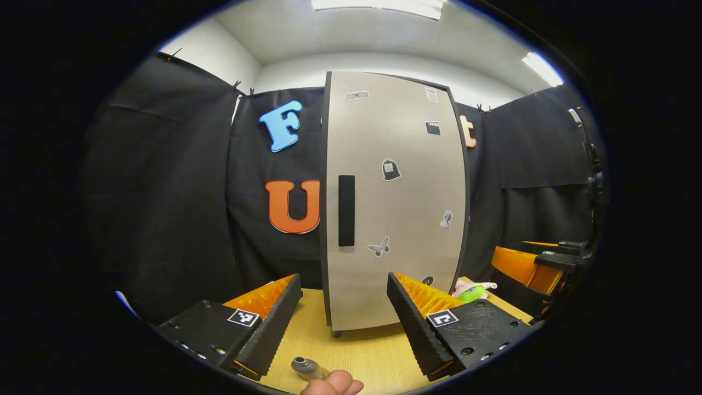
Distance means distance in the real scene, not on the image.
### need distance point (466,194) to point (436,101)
303 mm

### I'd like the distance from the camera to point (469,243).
818 mm

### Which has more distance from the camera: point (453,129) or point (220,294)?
Point (220,294)

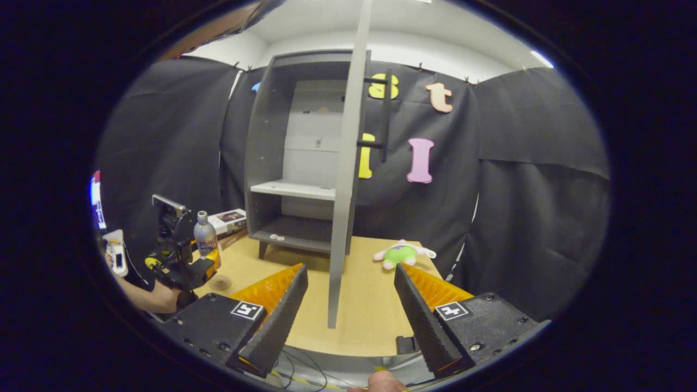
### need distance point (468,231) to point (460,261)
245 mm

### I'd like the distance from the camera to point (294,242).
584 mm

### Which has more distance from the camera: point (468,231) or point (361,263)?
Point (468,231)

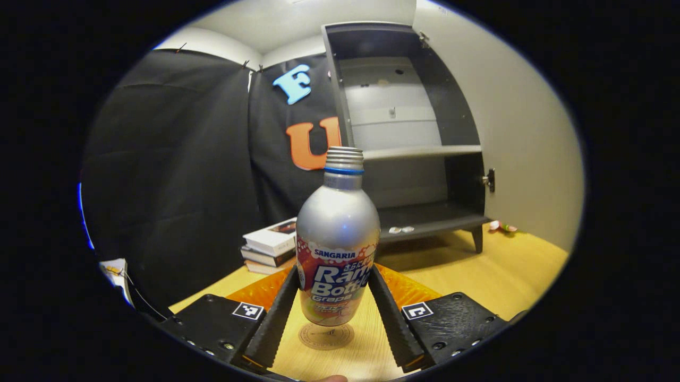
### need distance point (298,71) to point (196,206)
1061 mm

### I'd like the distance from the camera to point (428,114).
531 mm

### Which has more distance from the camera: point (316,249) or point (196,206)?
Point (196,206)

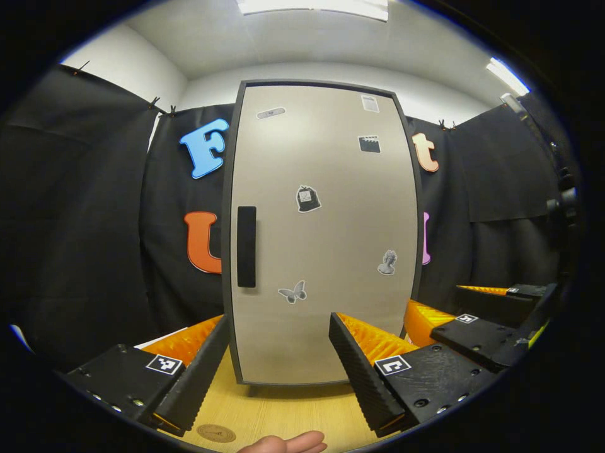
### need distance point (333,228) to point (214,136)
833 mm

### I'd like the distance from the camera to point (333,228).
335 mm

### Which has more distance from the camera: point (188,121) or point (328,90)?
Point (188,121)

